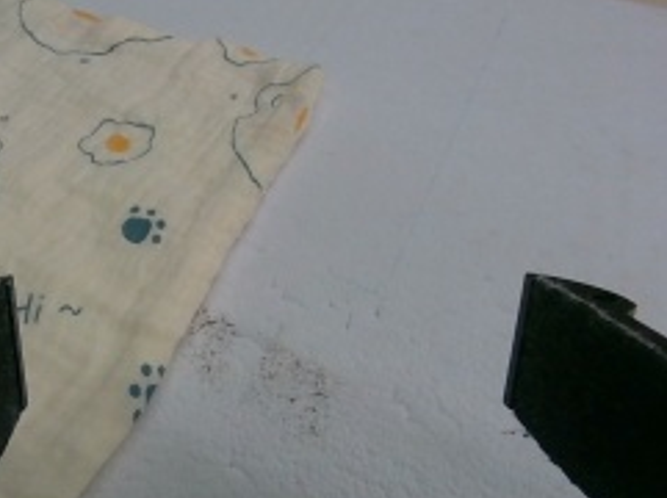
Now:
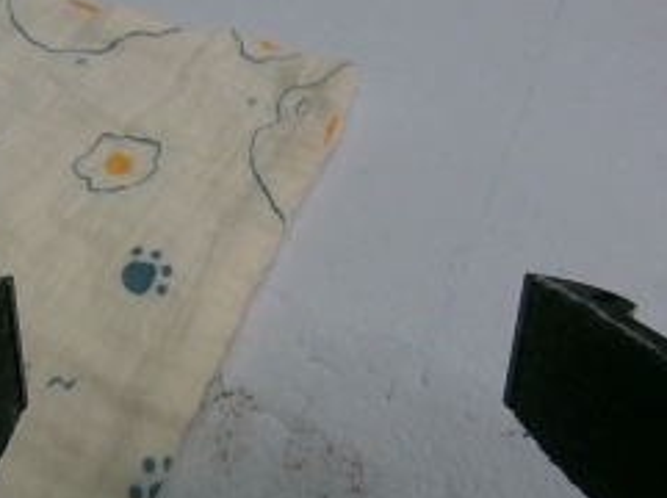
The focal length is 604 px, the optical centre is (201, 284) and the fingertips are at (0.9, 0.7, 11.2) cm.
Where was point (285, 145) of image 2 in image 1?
[262, 130]
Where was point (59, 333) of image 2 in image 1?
[68, 272]
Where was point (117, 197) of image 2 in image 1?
[117, 169]
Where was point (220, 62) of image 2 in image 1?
[206, 64]
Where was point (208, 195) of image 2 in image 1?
[196, 168]
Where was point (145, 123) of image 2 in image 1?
[141, 111]
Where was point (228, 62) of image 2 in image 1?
[213, 64]
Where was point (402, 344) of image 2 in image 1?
[359, 286]
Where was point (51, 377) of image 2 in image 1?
[61, 305]
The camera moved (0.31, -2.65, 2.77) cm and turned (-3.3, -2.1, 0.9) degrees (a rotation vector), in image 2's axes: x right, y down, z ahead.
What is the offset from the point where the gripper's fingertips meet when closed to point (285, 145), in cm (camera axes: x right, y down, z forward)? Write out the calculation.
Same point in image 1: (262, 130)
Lens distortion: small
Without the rotation = (262, 130) rotated by (3.3, 2.1, -0.9) degrees = (283, 90)
Parallax in y = 90 − 145 = -55 px
Pixels from centre = 90 − 284 = -194 px
Depth = (focal length × move down − pixels from centre × move ahead) / parallax = (604 × (-2.65) − (-194) × 2.77) / (-55) = (-1600.6 − (-537.38)) / (-55) = -1063.22 / (-55) = 19.3 cm
Right of the camera = (x − centre x) × depth / focal length = (285 − 201) × 19.3 / 604 = 2.7 cm
Down from the camera = (y − centre y) × depth / focal length = (145 − 284) × 19.3 / 604 = -4.4 cm
From the fingertips = (right, down, depth) − fingertips = (2.7, -4.4, 19.3) − (0.9, 0.7, 11.2) = (1.8, -5.1, 8.1) cm
Between the fingers? no
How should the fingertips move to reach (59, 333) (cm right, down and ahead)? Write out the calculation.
Same point in image 1: (68, 272)
Lens distortion: small
Without the rotation = (68, 272) rotated by (3.3, 2.1, -0.9) degrees = (90, 239)
Parallax in y = 239 − 333 = -94 px
Pixels from centre = 239 − 284 = -45 px
Depth = (focal length × move down − pixels from centre × move ahead) / parallax = (604 × (-2.65) − (-45) × 2.77) / (-94) = (-1600.6 − (-124.65)) / (-94) = -1475.95 / (-94) = 15.7 cm
Right of the camera = (x − centre x) × depth / focal length = (59 − 201) × 15.7 / 604 = -3.7 cm
Down from the camera = (y − centre y) × depth / focal length = (333 − 284) × 15.7 / 604 = 1.3 cm
From the fingertips = (right, down, depth) − fingertips = (-3.7, 1.3, 15.7) − (0.9, 0.7, 11.2) = (-4.6, 0.6, 4.5) cm
Between the fingers? no
